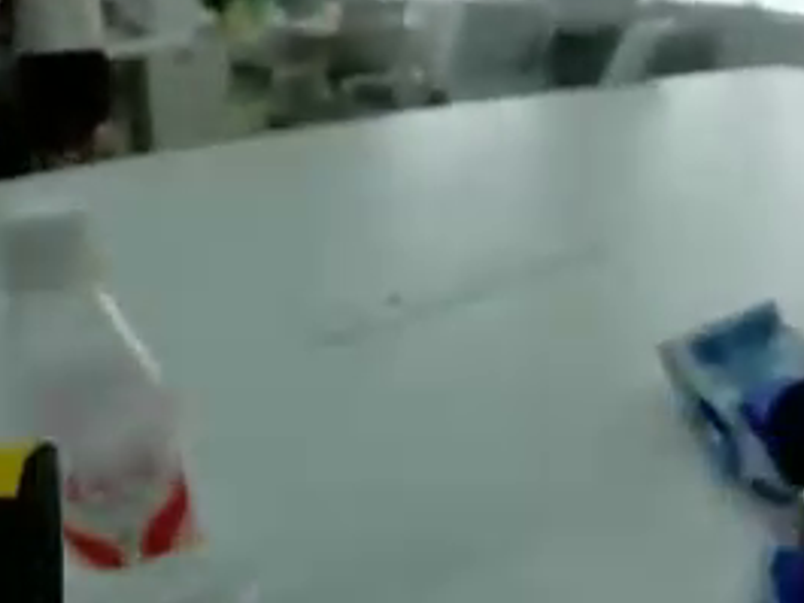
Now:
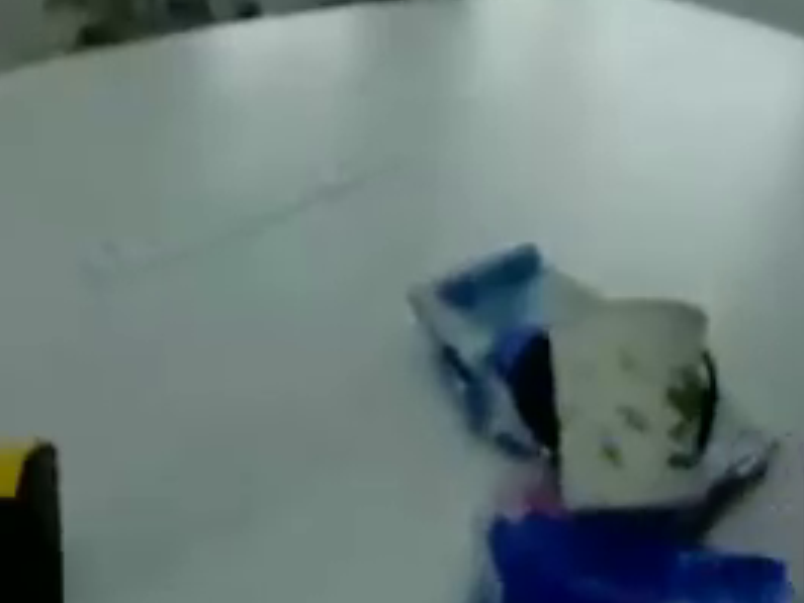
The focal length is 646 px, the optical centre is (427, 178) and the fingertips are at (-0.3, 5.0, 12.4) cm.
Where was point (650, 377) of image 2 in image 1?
out of view
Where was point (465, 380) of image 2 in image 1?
[720, 430]
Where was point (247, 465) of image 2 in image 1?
[499, 513]
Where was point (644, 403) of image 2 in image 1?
out of view
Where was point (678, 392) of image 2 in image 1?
out of view
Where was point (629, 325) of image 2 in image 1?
out of view
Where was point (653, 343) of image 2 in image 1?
out of view
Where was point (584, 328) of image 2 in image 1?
out of view
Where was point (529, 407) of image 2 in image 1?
[784, 453]
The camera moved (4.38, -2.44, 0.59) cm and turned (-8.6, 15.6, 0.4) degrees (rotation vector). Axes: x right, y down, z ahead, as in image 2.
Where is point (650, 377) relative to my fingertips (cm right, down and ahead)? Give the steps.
In image 1: out of view, so can't triangulate
Depth by eye ≈ 22.4 cm
Right of the camera ≈ 8.4 cm
Down from the camera ≈ 7.5 cm
Offset = (right, down, depth) - fingertips = (8.4, 7.5, 22.4) - (-0.3, 5.0, 12.4) = (8.7, 2.5, 10.0) cm
Would closing now pinch that exact spot? no
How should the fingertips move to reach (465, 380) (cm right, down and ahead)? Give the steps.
In image 1: (720, 430)
Lens distortion: too large to triangulate
Depth by eye ≈ 32.9 cm
Right of the camera ≈ 2.0 cm
Down from the camera ≈ 10.7 cm
Offset = (right, down, depth) - fingertips = (2.0, 10.7, 32.9) - (-0.3, 5.0, 12.4) = (2.3, 5.7, 20.5) cm
Would closing now pinch that exact spot? no
